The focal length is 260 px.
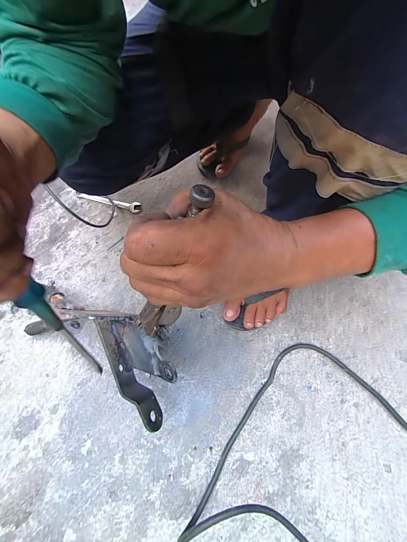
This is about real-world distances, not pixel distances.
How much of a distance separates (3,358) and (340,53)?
619mm

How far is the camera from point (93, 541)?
1.225 ft

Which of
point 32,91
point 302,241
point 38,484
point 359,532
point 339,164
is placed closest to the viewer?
point 339,164

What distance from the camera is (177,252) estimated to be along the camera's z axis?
0.15 metres

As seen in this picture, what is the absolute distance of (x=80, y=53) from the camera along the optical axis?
0.882 ft

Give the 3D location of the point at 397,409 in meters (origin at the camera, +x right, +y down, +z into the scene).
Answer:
(0.314, 0.225, 0.412)

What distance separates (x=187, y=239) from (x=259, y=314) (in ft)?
1.09

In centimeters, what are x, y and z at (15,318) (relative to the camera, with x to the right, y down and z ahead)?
(-36.8, 9.3, 50.4)

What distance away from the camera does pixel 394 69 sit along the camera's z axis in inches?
4.30

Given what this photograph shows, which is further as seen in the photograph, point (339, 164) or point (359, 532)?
point (359, 532)

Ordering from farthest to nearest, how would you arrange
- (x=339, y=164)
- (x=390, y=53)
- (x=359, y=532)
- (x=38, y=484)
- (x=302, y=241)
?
(x=38, y=484)
(x=359, y=532)
(x=302, y=241)
(x=339, y=164)
(x=390, y=53)

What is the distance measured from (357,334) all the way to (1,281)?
1.685 ft

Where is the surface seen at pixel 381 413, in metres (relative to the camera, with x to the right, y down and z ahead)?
(0.289, 0.231, 0.412)

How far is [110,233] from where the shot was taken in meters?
0.57

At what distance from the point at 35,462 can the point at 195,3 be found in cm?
63.5

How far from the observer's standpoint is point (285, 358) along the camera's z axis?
1.471 feet

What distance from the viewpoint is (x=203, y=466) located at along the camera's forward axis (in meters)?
0.40

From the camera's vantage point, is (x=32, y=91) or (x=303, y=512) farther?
(x=303, y=512)

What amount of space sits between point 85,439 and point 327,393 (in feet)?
1.34

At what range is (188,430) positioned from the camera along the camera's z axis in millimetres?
416

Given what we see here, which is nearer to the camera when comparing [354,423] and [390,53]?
[390,53]

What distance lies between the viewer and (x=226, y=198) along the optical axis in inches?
7.50

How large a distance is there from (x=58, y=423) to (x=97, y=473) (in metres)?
0.10
